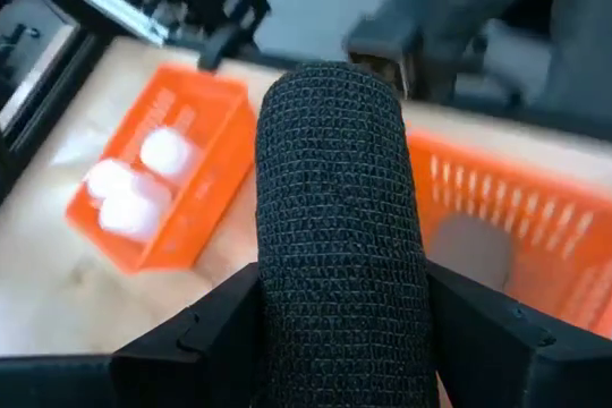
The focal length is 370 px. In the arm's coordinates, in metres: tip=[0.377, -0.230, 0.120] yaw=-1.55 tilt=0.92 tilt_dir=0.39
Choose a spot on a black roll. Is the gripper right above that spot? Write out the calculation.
Black roll: at (339, 227)
Where the gripper would land: (339, 272)
Error right in the picture ≈ 0.010 m
Error up in the picture ≈ 0.001 m
Picture right, in the arm's axes = (cos(yaw), sin(yaw)) = (cos(-1.55), sin(-1.55)) = (0.021, -1.000)
Picture up, in the arm's axes = (-sin(yaw), cos(yaw)) = (1.000, 0.021)
Move = error right * picture right + error up * picture up = 0.010 * (0.021, -1.000) + 0.001 * (1.000, 0.021) = (0.001, -0.010) m
New position = tip + move = (0.377, -0.230) + (0.001, -0.010) = (0.378, -0.240) m
Distance to move = sqrt(0.001^2 + (-0.010)^2) = 0.010 m
Lined up (within 0.02 m)? 0.010 < 0.02, so yes
